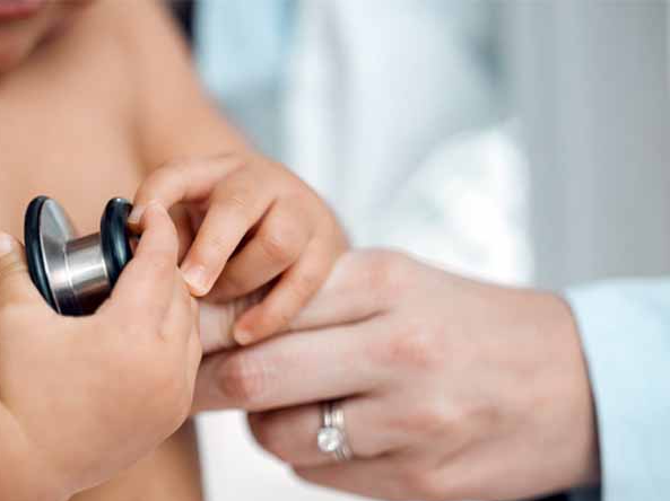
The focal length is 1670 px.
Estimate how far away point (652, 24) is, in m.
0.827
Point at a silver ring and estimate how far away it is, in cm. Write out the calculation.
Position in the image: (333, 431)
Edges: (329, 400), (338, 459)
Size in pixels = √((338 − 329)² + (459 − 400)²) = 60 px
Real size ≈ 2.2 cm
Depth = focal length × real size ÷ size in pixels = 1670 × 2.2 ÷ 60 = 61.2 cm
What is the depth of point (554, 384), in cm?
63.6
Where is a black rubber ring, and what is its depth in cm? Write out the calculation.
Position in the image: (36, 248)
Edges: (32, 201), (49, 306)
Size in pixels = √((49 − 32)² + (306 − 201)²) = 106 px
Real size ≈ 3.3 cm
Depth = focal length × real size ÷ size in pixels = 1670 × 3.3 ÷ 106 = 52.0 cm
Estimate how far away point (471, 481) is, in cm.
64.0
